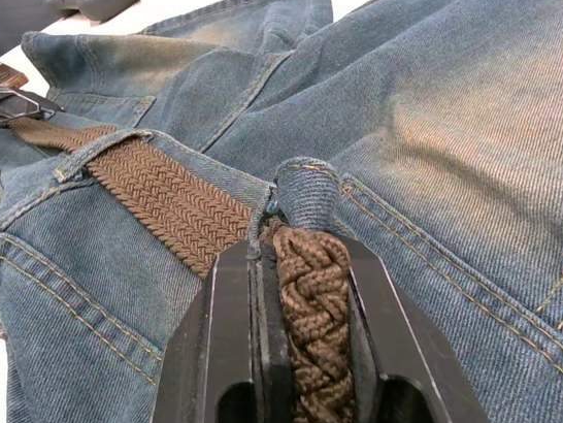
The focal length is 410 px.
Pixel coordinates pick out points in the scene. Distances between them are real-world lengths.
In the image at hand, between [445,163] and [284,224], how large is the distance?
0.238ft

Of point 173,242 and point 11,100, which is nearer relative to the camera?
point 173,242

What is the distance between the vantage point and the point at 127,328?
0.373ft

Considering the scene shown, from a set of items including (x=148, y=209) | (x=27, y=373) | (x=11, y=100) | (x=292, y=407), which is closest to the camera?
(x=292, y=407)

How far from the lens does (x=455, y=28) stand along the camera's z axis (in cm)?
19.7

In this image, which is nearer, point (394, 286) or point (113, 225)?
point (394, 286)

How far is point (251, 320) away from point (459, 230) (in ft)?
0.251

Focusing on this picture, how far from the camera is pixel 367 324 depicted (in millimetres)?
61

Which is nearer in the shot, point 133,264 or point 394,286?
point 394,286

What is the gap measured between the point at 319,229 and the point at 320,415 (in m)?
0.038

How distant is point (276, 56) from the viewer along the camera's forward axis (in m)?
0.233

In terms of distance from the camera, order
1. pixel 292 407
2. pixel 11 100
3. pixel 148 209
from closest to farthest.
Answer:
1. pixel 292 407
2. pixel 148 209
3. pixel 11 100

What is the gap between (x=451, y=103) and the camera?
159 millimetres

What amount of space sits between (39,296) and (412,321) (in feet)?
0.371

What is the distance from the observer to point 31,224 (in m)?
0.140

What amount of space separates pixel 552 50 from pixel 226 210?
0.150m

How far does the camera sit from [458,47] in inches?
7.30

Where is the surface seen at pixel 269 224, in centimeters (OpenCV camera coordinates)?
(-0.3, 0.3, 9.9)

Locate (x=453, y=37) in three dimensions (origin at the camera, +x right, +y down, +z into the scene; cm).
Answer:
(8.0, -8.1, 19.2)

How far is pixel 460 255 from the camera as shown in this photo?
4.25 inches

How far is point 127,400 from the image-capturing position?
10.0 centimetres

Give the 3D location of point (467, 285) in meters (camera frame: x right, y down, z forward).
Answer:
(0.046, 0.018, 0.102)

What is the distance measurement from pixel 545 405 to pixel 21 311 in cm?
13.8
